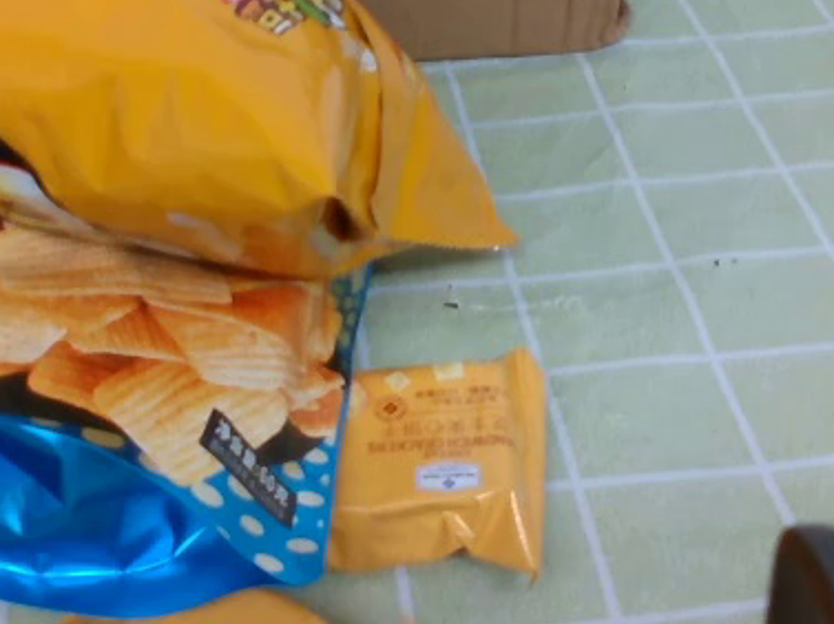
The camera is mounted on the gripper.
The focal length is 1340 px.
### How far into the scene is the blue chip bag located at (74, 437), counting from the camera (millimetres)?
Approx. 259 millimeters

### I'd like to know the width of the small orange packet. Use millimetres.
Approx. 48 millimeters

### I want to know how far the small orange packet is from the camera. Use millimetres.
Approx. 313 millimeters

